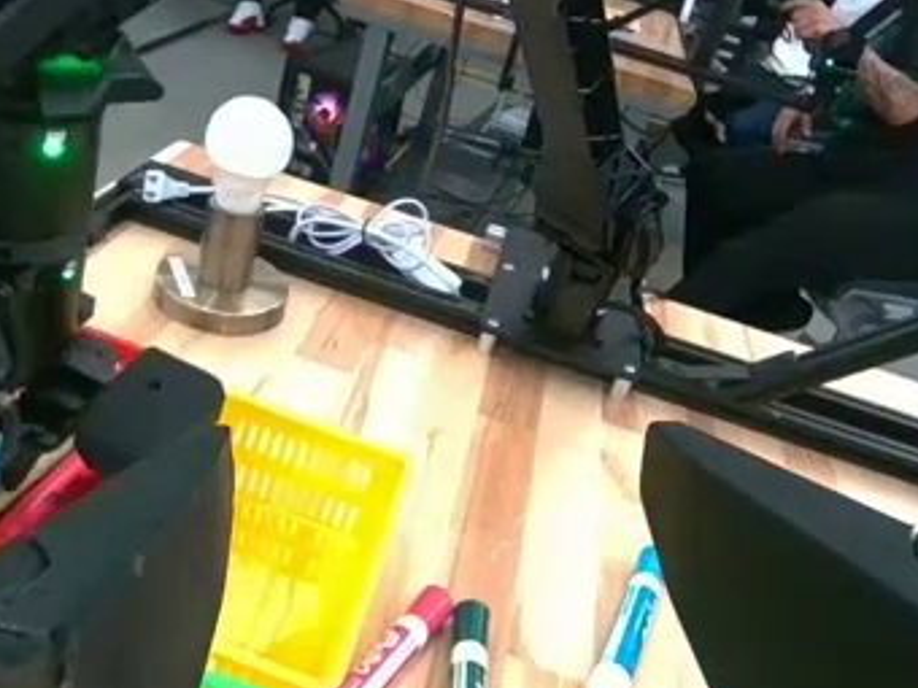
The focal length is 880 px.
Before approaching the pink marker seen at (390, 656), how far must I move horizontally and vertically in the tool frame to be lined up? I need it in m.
Left by 0.001 m; down by 0.225 m.
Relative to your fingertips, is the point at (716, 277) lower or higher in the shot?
Higher.
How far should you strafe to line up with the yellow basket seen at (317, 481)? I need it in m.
Left by 0.038 m.
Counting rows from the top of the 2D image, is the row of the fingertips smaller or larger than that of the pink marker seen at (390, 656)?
Smaller.
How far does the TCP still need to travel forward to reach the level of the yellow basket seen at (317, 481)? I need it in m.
0.311 m.
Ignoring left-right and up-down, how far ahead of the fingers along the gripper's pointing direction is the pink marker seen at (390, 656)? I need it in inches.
8.8 in.
